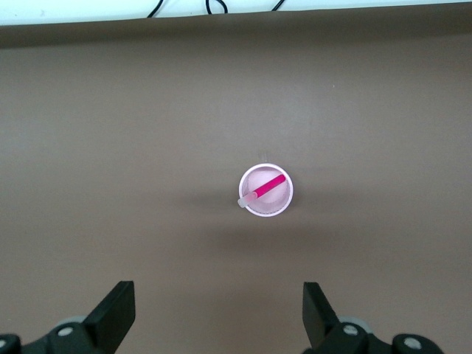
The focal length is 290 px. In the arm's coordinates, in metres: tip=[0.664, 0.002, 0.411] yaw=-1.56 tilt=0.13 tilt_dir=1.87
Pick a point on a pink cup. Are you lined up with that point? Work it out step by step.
Pink cup: pixel (285, 203)
Spot straight below the gripper: (257, 190)
Gap right in the image ~ 0.048 m
Gap up in the image ~ -0.022 m
Image right, in the arm's axes = (cos(yaw), sin(yaw)) = (cos(-1.56), sin(-1.56)) = (0.011, -1.000)
Image up, in the arm's axes = (-sin(yaw), cos(yaw)) = (1.000, 0.011)
Move = gap right * image right + gap up * image up = 0.048 * (0.011, -1.000) + (-0.022) * (1.000, 0.011) = (-0.021, -0.048) m
Target = tip + move = (0.664, 0.002) + (-0.021, -0.048) = (0.643, -0.046) m
Distance to move = sqrt((-0.021)**2 + (-0.048)**2) = 0.052 m
Lined up (within 0.02 m)? 0.052 >= 0.02, so no
